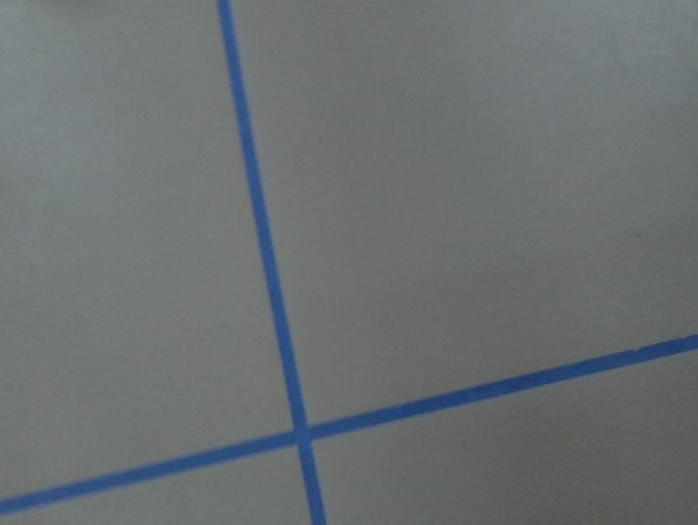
I'd like the distance from the camera to the spot at 494,140. Use cm. Just the number.

41.6

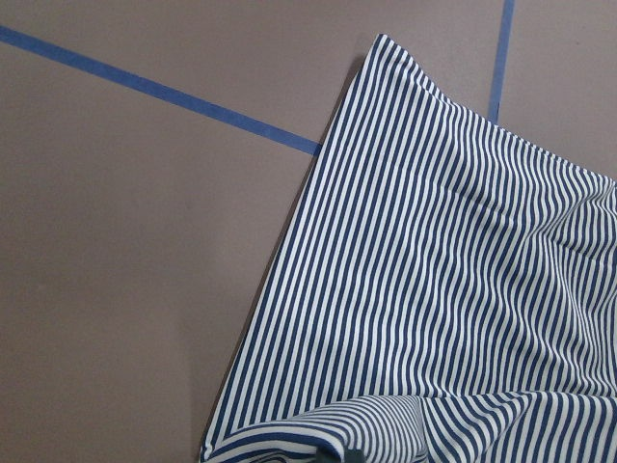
I'd like the distance from the camera to the spot at 7,77. Use cm. Just the number.

26.8

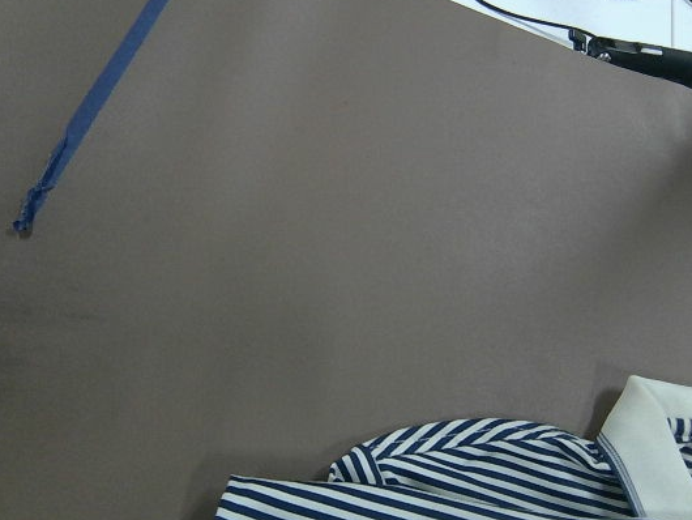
I'd like the distance from the camera to the spot at 114,390. Use cm. Just the number.

25.6

